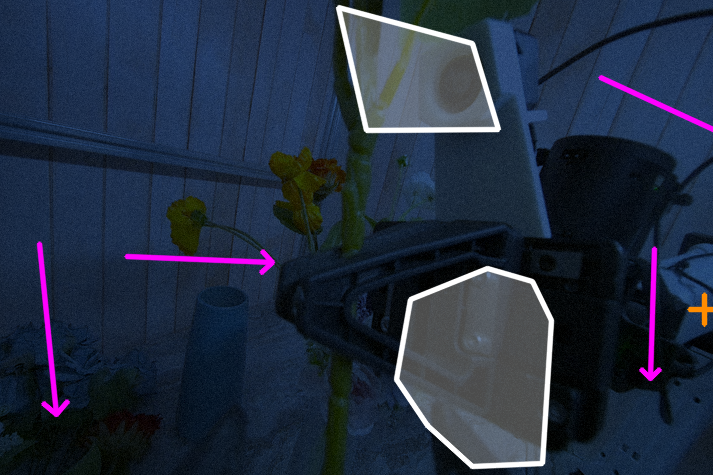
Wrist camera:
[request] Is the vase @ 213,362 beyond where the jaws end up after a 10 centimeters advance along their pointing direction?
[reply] Yes.
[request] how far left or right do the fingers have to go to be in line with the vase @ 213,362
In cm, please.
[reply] 17.0 centimeters to the left, more or less.
